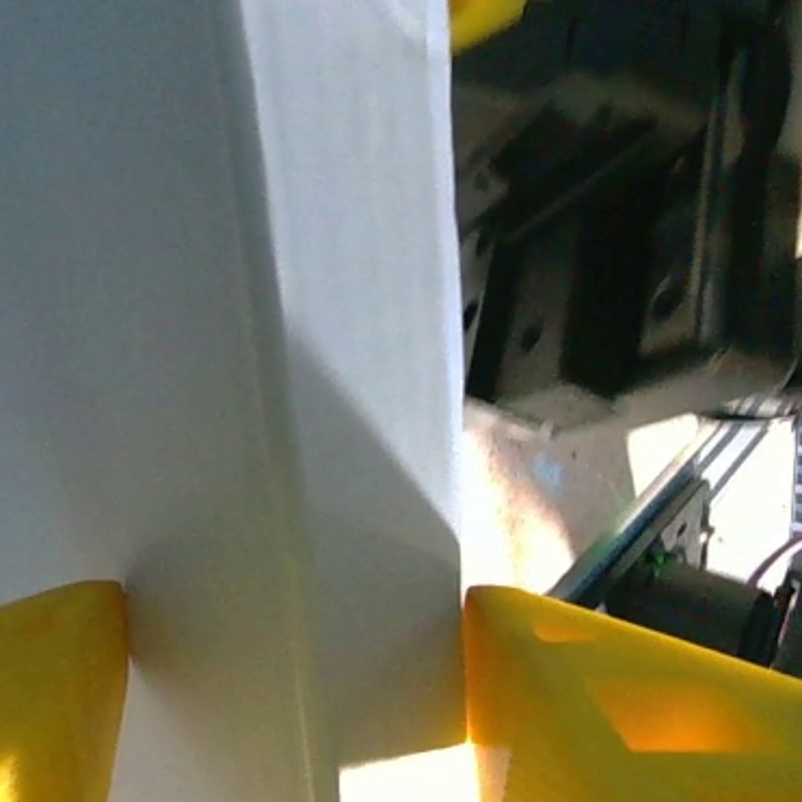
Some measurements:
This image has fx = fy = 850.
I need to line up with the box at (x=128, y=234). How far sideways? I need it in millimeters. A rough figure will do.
16 mm left

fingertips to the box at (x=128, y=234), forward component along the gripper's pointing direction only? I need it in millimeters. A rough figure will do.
8 mm

